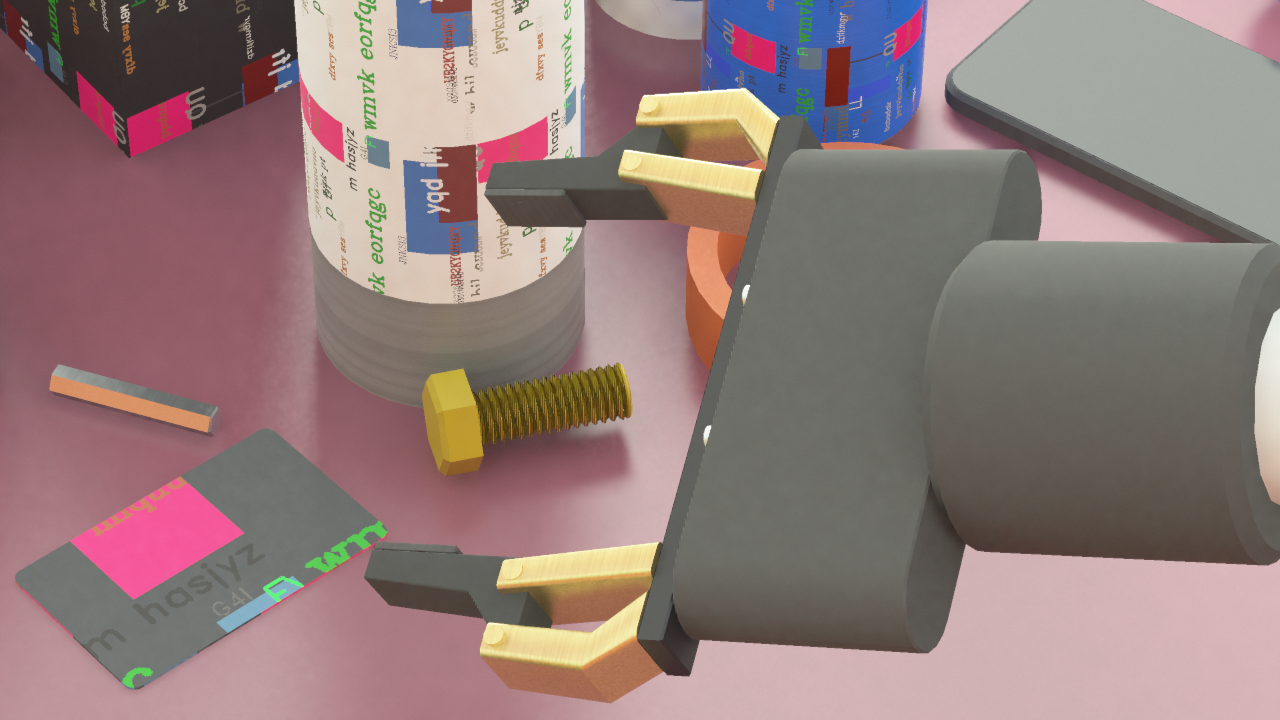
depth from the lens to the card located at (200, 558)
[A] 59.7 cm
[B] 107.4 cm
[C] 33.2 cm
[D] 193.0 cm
B
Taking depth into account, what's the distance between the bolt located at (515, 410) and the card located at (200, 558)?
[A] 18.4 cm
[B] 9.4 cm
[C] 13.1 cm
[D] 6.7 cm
B
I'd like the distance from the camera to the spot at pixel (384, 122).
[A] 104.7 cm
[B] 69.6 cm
A
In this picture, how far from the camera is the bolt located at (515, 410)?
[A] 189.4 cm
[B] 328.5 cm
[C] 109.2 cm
C
